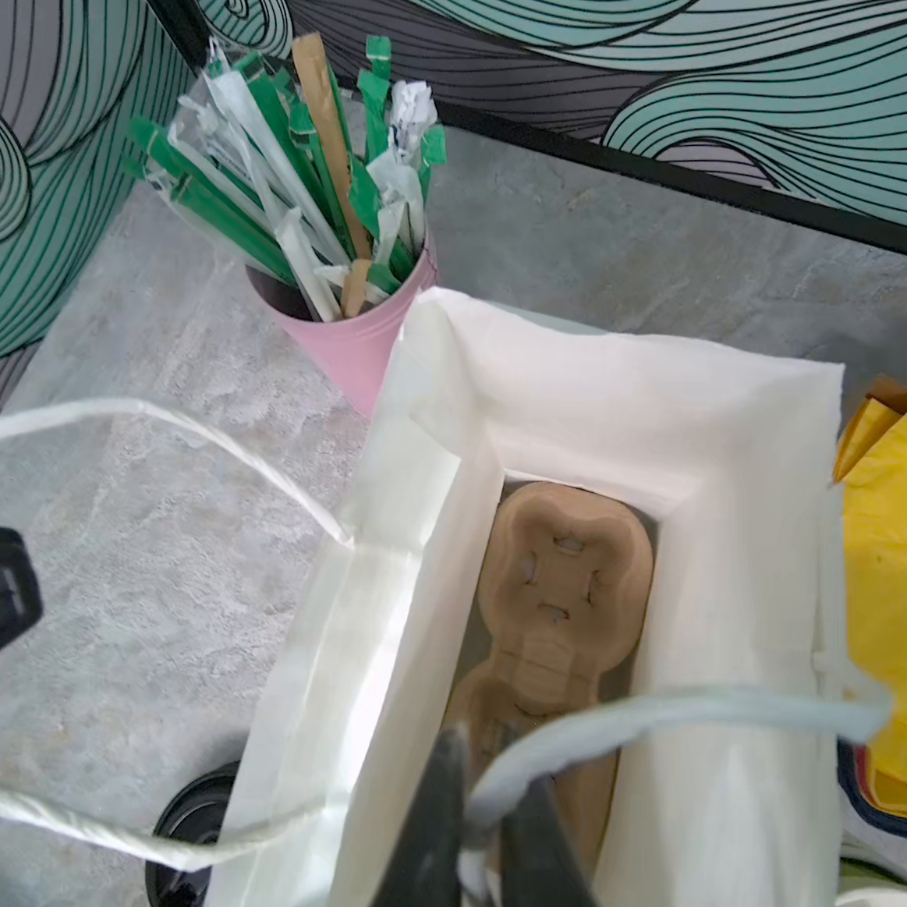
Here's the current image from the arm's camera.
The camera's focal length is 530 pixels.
Query: Could you estimate how far the tan two-cup carrier at pixel (568, 579) is from the fingertips of the gripper in cm?
Result: 26.0 cm.
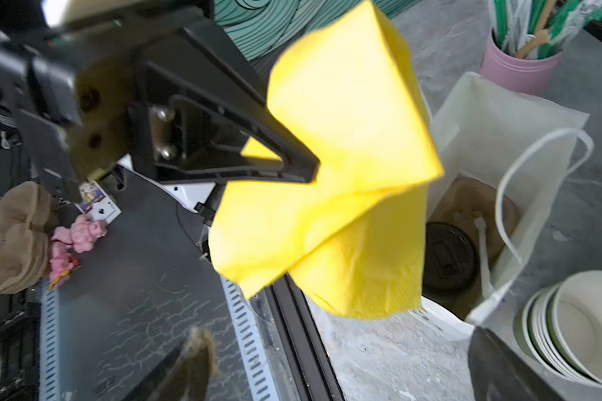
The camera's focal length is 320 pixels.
Query: Could you estimate how far the bag at pixel (507, 119) is from the fingertips of the gripper in cm?
Result: 33.4 cm.
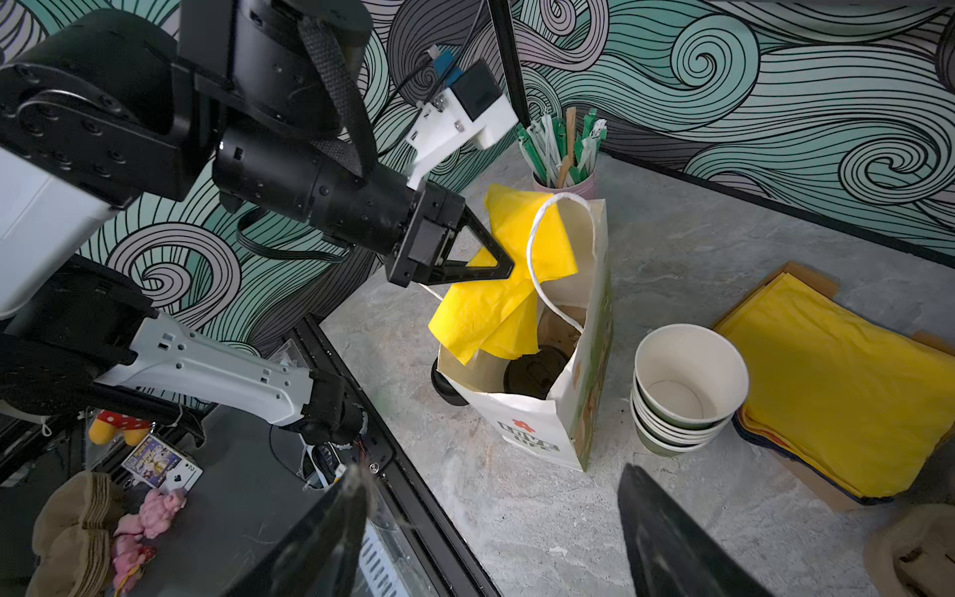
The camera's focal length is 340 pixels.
Query: Could you estimate how far the yellow sheet at pixel (491, 314) is from the fingertips of the gripper in cm?
Result: 20.4 cm.
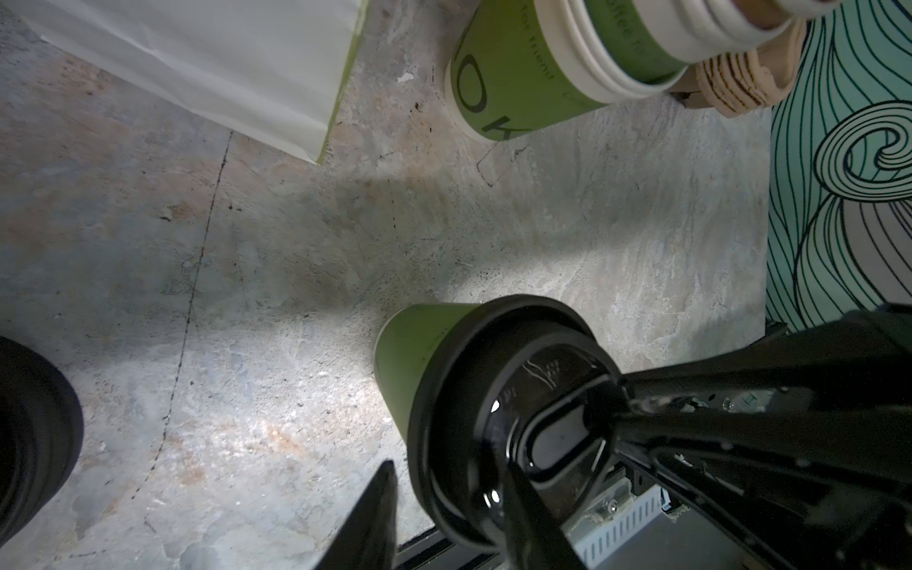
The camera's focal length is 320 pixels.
Query: Could you estimate how far the lid at pixel (493, 375) is from the fingertips of the gripper in cm?
Result: 2.9 cm.
